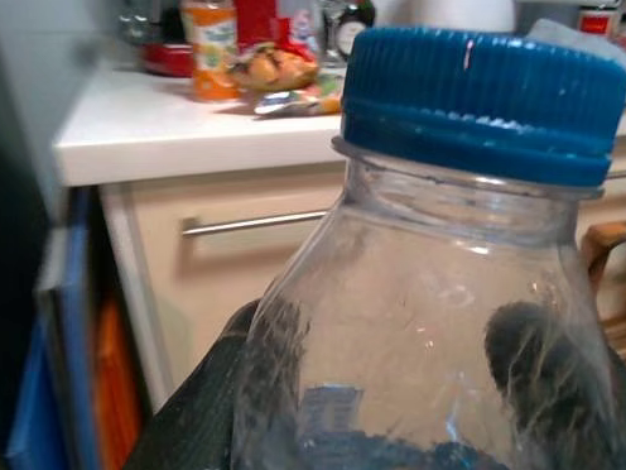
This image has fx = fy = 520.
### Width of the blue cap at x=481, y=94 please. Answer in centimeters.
Around 1.5 cm, I'd say.

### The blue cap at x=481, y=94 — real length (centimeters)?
It measures roughly 3.5 cm.

